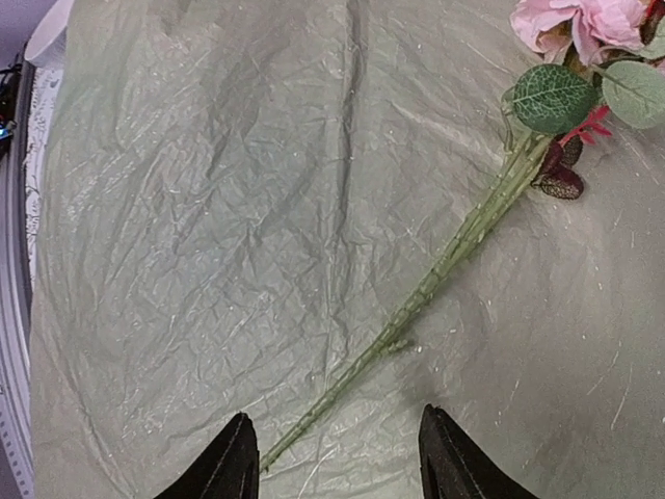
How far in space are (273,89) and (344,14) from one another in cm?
6.8

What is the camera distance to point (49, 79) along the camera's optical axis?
32.0 centimetres

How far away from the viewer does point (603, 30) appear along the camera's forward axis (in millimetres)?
103

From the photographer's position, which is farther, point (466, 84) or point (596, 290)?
point (466, 84)

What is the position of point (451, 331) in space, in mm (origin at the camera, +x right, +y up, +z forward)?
(51, -36, 146)

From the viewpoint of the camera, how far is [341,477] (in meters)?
0.142

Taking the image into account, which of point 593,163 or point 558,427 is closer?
point 558,427

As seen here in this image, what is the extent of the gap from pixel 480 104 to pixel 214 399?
0.211m

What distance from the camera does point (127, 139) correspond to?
20.2 centimetres

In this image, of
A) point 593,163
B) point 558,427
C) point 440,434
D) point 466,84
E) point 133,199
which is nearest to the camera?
point 440,434

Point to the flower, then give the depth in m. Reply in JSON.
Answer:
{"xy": [457, 244], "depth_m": 0.154}

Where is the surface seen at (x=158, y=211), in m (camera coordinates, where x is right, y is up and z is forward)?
(-0.106, 0.022, 0.194)

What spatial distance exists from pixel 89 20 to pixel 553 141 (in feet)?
1.132

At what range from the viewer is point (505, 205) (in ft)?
0.470

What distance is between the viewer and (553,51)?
0.130 m

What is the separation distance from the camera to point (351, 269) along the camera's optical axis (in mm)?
165

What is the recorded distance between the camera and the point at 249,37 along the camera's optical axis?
186 mm

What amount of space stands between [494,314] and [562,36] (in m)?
0.133
